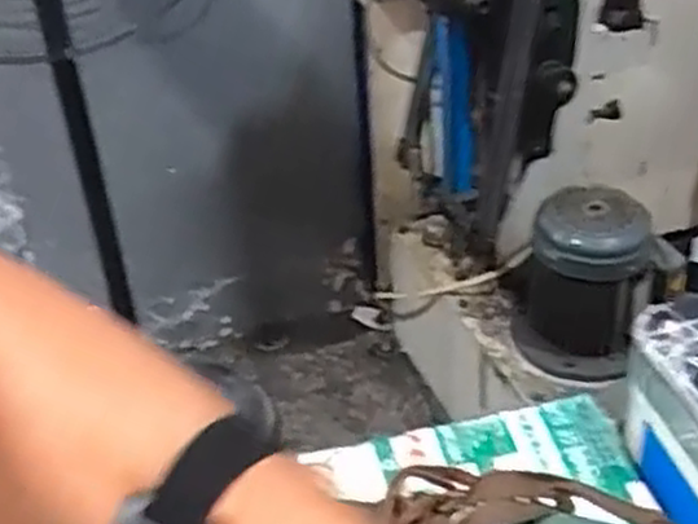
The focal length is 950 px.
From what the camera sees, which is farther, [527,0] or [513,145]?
[513,145]

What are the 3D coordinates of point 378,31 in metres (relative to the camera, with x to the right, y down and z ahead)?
(0.050, -0.386, 1.574)

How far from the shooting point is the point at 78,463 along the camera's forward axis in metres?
0.313

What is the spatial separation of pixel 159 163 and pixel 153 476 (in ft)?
4.606

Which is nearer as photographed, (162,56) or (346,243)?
(162,56)

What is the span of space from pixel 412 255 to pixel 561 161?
1.185ft

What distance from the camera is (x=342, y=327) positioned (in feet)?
6.074

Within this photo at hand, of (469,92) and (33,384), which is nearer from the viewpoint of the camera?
(33,384)

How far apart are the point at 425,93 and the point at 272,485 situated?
3.829 feet

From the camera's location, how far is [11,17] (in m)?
1.194

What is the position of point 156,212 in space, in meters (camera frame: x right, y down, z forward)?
(-0.339, -0.087, 1.688)

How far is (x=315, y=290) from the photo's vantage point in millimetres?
1860

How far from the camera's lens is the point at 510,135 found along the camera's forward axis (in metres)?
1.352

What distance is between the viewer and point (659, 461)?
0.626 m

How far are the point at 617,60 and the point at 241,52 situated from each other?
706 millimetres

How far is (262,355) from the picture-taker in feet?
6.046

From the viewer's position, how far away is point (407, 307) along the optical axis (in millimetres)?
1734

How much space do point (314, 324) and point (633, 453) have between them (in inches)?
48.85

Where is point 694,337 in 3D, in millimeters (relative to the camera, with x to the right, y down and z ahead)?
(233, 51, 630)

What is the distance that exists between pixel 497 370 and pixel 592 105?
16.49 inches

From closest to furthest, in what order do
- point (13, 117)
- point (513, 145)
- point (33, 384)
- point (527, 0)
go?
point (33, 384), point (527, 0), point (513, 145), point (13, 117)

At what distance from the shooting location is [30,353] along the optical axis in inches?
13.04

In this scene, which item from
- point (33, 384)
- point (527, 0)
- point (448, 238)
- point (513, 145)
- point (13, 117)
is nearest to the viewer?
point (33, 384)
